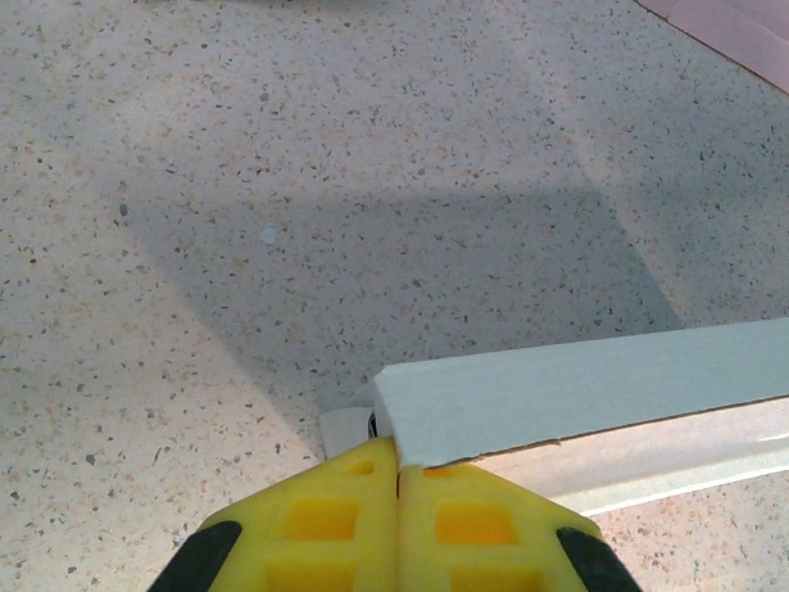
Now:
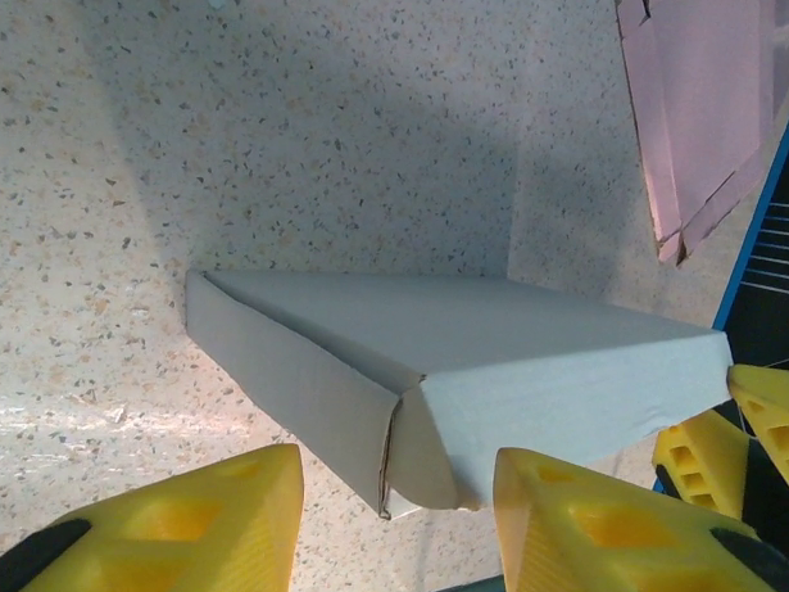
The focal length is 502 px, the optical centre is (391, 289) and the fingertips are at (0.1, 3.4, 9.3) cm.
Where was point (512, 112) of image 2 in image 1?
[580, 156]
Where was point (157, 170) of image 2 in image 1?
[278, 380]
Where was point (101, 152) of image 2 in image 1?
[235, 386]
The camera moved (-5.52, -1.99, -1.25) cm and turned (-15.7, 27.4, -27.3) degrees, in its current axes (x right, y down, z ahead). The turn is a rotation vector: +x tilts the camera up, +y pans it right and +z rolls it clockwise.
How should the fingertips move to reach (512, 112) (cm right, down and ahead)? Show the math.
Same point in image 1: (580, 156)
Lens distortion: small
With the camera's turn undone = (580, 156) rotated by (15.7, -27.4, 27.3) degrees = (417, 66)
Parallax in x = 417 − 512 = -95 px
Pixels from centre = 417 − 391 = 26 px
Depth = (focal length × move right − pixels from centre × move ahead) ÷ parallax = (502 × (-5.52) − 26 × (-1.25)) ÷ (-95) = (-2771.04 − (-32.5)) ÷ (-95) = -2738.54 ÷ (-95) = 28.8 cm
Right of the camera = (x − centre x) × depth ÷ focal length = (512 − 391) × 28.8 ÷ 502 = 6.9 cm
Down from the camera = (y − centre y) × depth ÷ focal length = (112 − 289) × 28.8 ÷ 502 = -10.2 cm
Offset = (right, down, depth) − fingertips = (6.9, -10.2, 28.8) − (0.1, 3.4, 9.3) = (6.8, -13.6, 19.5) cm
Between the fingers? no
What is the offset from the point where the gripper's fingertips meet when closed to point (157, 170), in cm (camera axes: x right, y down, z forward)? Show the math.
Same point in image 1: (278, 380)
Lens distortion: small
With the camera's turn undone = (278, 380) rotated by (15.7, -27.4, 27.3) degrees = (-28, 101)
Parallax in x = -28 − 157 = -185 px
Pixels from centre = -28 − 391 = -419 px
Depth = (focal length × move right − pixels from centre × move ahead) ÷ parallax = (502 × (-5.52) − (-419) × (-1.25)) ÷ (-185) = (-2771.04 − 523.75) ÷ (-185) = -3294.79 ÷ (-185) = 17.8 cm
Right of the camera = (x − centre x) × depth ÷ focal length = (157 − 391) × 17.8 ÷ 502 = -8.3 cm
Down from the camera = (y − centre y) × depth ÷ focal length = (170 − 289) × 17.8 ÷ 502 = -4.2 cm
Offset = (right, down, depth) − fingertips = (-8.3, -4.2, 17.8) − (0.1, 3.4, 9.3) = (-8.4, -7.6, 8.5) cm
Between the fingers? no
